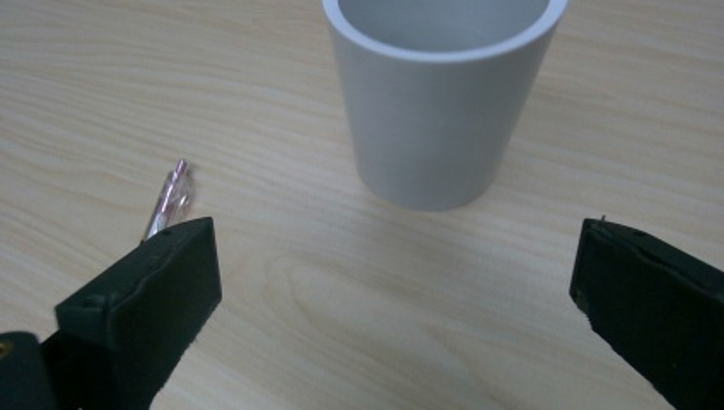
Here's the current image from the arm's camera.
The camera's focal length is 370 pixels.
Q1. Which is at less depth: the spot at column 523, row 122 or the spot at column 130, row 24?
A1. Between the spot at column 523, row 122 and the spot at column 130, row 24, the lens is nearest to the spot at column 523, row 122.

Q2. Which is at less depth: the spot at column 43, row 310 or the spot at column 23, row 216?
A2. Between the spot at column 43, row 310 and the spot at column 23, row 216, the lens is nearest to the spot at column 43, row 310.

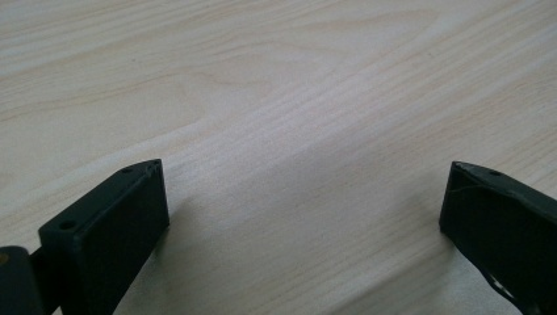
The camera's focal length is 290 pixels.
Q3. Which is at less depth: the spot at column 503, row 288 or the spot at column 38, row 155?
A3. Between the spot at column 503, row 288 and the spot at column 38, row 155, the lens is nearest to the spot at column 503, row 288.

